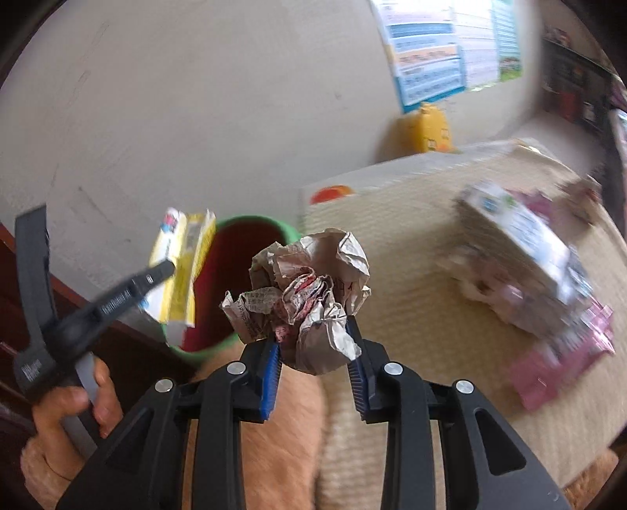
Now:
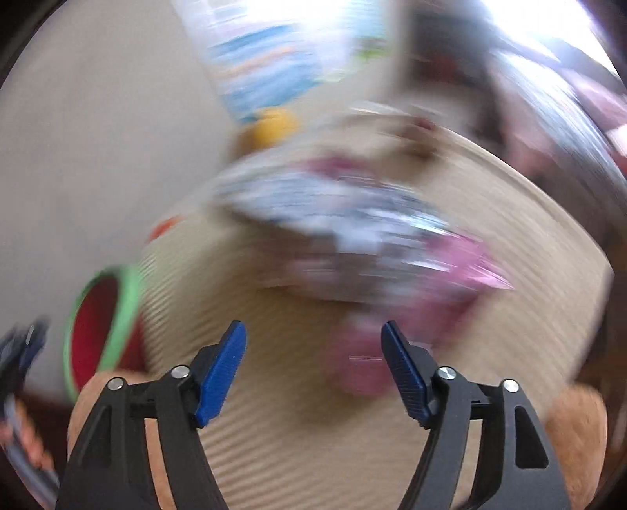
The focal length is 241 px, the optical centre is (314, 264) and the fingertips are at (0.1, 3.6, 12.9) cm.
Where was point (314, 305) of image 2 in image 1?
[497, 323]
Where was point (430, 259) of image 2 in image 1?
[589, 320]
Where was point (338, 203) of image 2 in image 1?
[558, 256]
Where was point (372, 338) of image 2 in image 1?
[552, 369]
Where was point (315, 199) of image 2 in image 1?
[545, 246]
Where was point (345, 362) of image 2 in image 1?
[531, 381]
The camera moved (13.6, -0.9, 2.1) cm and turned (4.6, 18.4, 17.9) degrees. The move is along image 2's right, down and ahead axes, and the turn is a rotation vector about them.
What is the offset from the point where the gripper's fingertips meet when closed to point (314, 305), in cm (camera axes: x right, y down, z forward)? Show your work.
In image 1: (497, 323)
Lens distortion: too large to triangulate
Depth by eye ≈ 20.9 cm
Right of the camera = (x − centre x) × depth / focal length = (314 − 314) × 20.9 / 241 = 0.0 cm
Down from the camera = (y − centre y) × depth / focal length = (305 − 264) × 20.9 / 241 = 3.6 cm
Offset = (right, down, depth) − fingertips = (0.0, 3.6, 20.9) − (0.1, 3.6, 12.9) = (-0.1, 0.0, 8.0) cm
If I closed now, would that point be between the fingertips? no
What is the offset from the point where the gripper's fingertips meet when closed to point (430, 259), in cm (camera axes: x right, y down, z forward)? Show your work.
In image 1: (589, 320)
Lens distortion: too large to triangulate
Depth by eye ≈ 15.3 cm
Right of the camera ≈ 8.1 cm
Down from the camera ≈ -0.4 cm
Offset = (right, down, depth) − fingertips = (8.1, -0.4, 15.3) − (0.1, 3.6, 12.9) = (8.0, -4.0, 2.4) cm
If I closed now, would that point be between the fingertips? no
